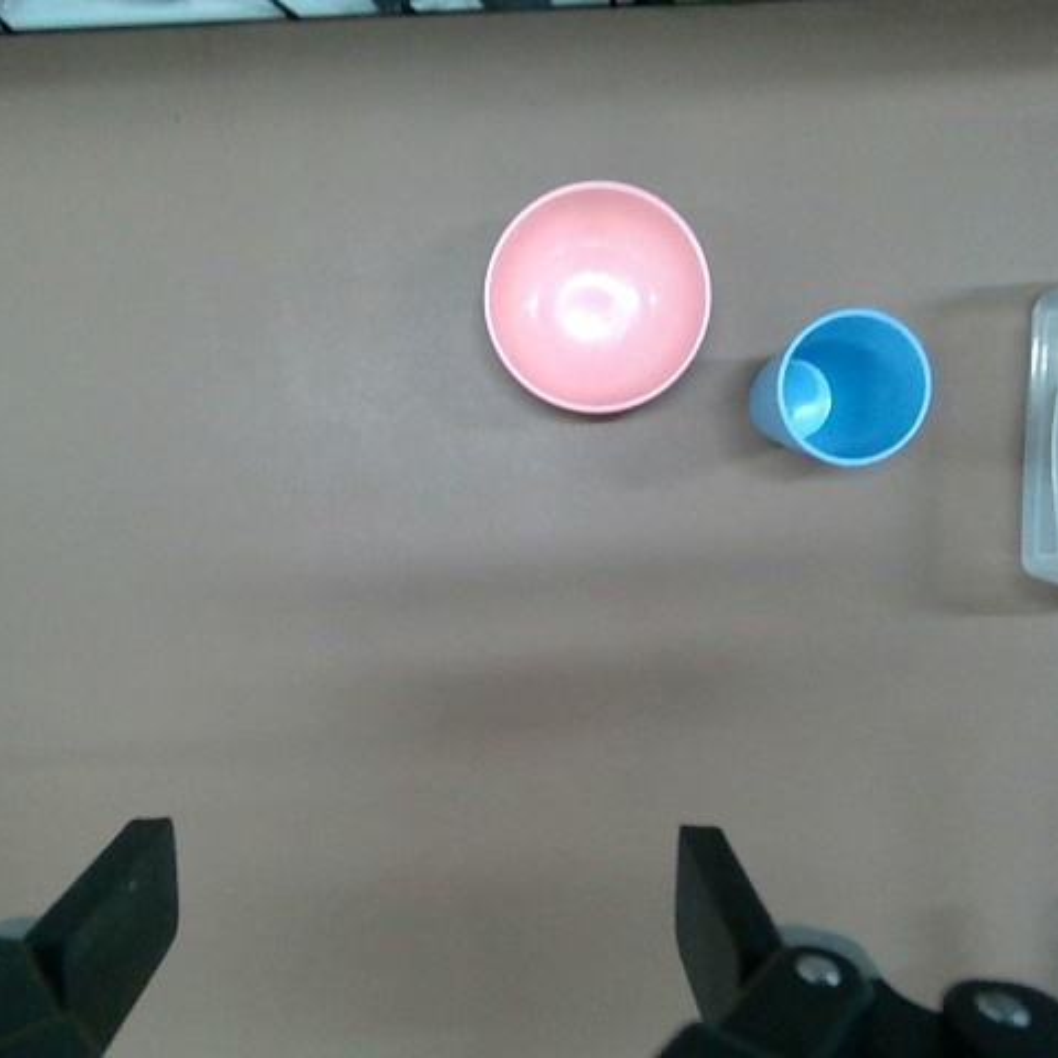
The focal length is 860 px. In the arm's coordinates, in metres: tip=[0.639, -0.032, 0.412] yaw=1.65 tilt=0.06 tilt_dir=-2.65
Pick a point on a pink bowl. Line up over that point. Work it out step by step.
Pink bowl: at (596, 296)
Where the gripper would land: (485, 585)
Offset right in the picture ≈ 0.075 m
Offset up in the picture ≈ 0.189 m
Picture right, in the arm's axes = (cos(yaw), sin(yaw)) = (cos(1.65), sin(1.65)) = (-0.079, 0.997)
Picture up, in the arm's axes = (-sin(yaw), cos(yaw)) = (-0.997, -0.079)
Move = offset right × picture right + offset up × picture up = 0.075 × (-0.079, 0.997) + 0.189 × (-0.997, -0.079) = (-0.194, 0.060) m
Target = tip + move = (0.639, -0.032) + (-0.194, 0.060) = (0.445, 0.028) m
Length of the move = √((-0.194)² + 0.060²) = 0.203 m
Already lined up (within 0.02 m)? 0.203 ≥ 0.02, so no
